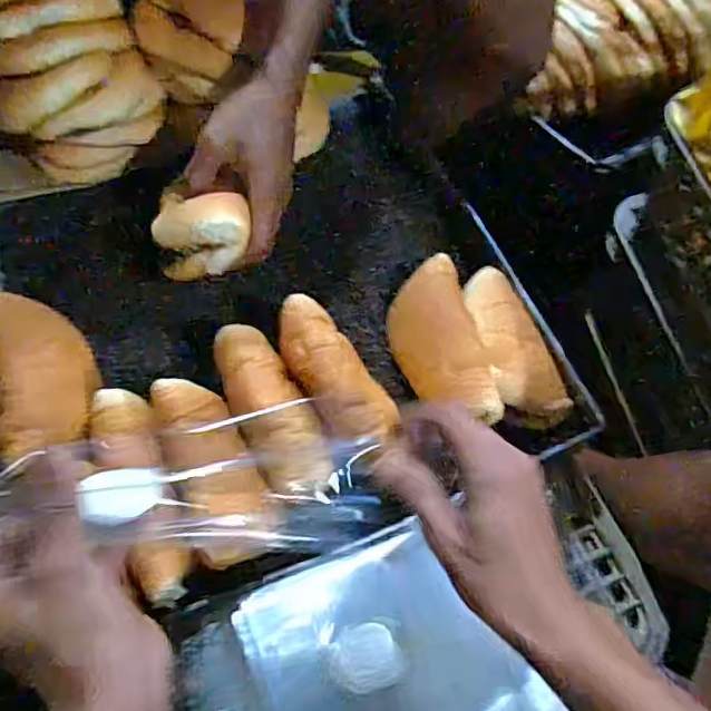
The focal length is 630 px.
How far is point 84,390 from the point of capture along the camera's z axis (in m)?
0.510

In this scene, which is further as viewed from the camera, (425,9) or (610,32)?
(610,32)

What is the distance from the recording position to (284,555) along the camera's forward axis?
0.459 meters

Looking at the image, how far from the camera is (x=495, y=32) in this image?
2.022ft

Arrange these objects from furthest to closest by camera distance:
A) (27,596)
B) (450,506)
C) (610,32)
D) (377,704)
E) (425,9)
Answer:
(610,32), (425,9), (377,704), (450,506), (27,596)

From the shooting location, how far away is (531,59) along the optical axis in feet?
2.027

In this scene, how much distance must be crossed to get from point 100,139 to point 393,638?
49.8 cm

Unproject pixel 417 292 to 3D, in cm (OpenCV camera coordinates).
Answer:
(5.3, -5.4, 54.3)

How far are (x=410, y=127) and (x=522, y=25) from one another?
0.146 meters

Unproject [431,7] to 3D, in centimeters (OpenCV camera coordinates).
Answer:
(7.5, -34.1, 62.0)

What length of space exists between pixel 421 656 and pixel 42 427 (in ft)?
1.059

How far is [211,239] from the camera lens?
466 mm

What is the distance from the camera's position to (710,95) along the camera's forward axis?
50.7cm

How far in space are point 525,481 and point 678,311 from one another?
1.088 feet

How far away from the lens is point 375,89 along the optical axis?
2.215ft

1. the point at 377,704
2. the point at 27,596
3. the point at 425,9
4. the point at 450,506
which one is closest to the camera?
the point at 27,596

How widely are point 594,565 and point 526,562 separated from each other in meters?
0.255

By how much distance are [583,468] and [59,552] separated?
44.1 centimetres

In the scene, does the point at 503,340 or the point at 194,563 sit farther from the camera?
the point at 503,340

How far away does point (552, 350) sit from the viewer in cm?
56.3

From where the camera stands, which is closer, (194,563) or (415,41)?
(194,563)

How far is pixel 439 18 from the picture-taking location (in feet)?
2.049

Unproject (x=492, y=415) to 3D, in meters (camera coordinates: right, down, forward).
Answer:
(0.108, 0.047, 0.501)
